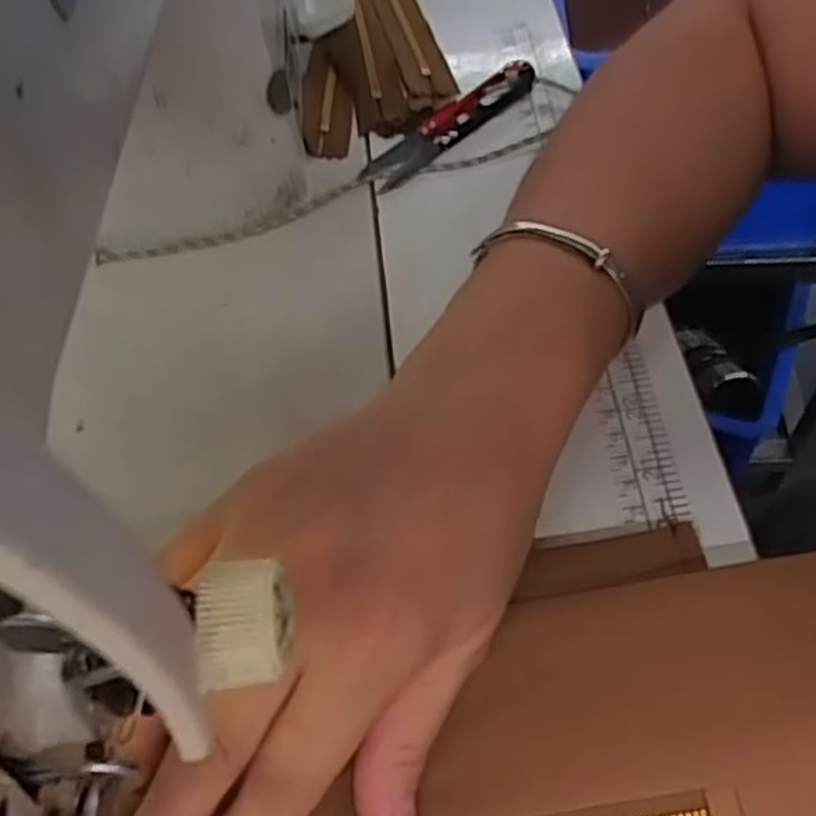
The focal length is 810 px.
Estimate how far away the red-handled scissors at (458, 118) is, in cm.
39.6
